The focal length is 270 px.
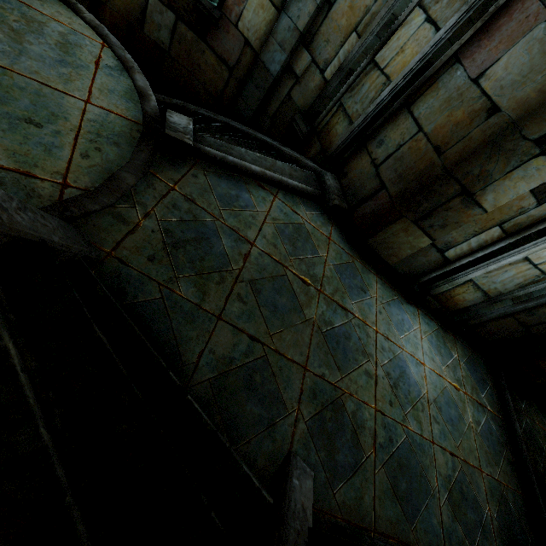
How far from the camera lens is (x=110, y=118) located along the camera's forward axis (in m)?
2.54

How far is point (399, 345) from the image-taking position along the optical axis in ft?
11.6

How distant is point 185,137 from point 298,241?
162 centimetres

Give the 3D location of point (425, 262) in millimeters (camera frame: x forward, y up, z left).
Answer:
(3740, 146, -2086)

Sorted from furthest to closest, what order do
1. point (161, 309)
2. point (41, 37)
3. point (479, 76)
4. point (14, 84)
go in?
1. point (479, 76)
2. point (41, 37)
3. point (14, 84)
4. point (161, 309)

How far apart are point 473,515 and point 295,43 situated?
6622 millimetres

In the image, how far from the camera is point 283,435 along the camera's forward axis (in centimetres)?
211

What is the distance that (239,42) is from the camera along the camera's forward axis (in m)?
4.87

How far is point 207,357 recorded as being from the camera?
2049mm

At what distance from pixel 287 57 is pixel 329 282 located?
12.7ft

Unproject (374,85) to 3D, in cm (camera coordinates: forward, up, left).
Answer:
(372, 255, -139)

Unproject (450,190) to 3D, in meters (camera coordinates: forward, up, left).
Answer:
(3.04, 0.92, -1.98)

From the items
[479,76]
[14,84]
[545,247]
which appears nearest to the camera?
[14,84]

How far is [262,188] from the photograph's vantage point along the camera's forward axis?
11.1 feet

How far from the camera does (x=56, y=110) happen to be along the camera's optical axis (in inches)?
89.1

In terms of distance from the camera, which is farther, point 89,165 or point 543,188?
point 543,188

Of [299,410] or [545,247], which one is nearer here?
[299,410]

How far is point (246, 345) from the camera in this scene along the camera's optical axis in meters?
2.28

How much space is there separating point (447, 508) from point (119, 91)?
17.5ft

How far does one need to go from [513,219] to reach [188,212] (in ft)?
11.4

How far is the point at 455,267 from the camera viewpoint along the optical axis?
12.6ft

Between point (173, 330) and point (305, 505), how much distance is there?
147cm

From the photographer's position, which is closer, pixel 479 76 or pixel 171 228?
pixel 171 228
